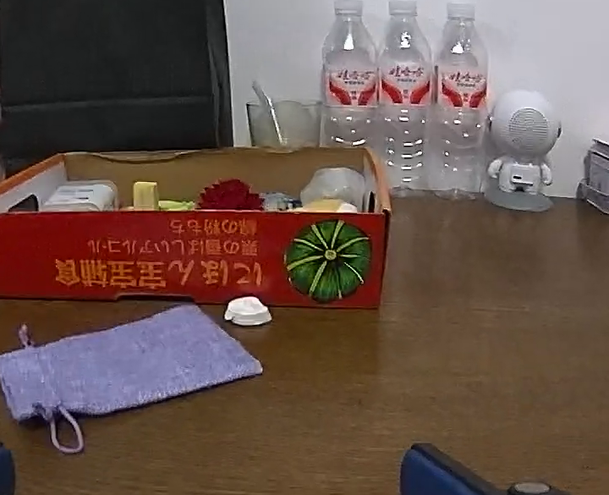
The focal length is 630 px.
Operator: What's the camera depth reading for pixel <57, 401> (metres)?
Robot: 0.305
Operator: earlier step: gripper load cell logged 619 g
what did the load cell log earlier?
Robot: It logged 619 g.
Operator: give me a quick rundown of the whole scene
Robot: A brown wooden table holds an open red cardboard box of assorted items, with a drawstring pouch and a small white object in front of it. Three clear plastic bottles, a drinking glass and a white figure-shaped gadget stand at the back near a white wall. Dark blue gripper parts show at the bottom edge.
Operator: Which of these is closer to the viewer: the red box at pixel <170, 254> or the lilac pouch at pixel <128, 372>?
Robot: lilac pouch
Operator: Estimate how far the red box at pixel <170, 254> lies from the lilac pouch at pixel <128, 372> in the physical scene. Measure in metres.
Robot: 0.106
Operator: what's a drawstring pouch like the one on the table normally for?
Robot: holding small items
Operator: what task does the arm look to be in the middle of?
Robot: probably tabletop pick and place
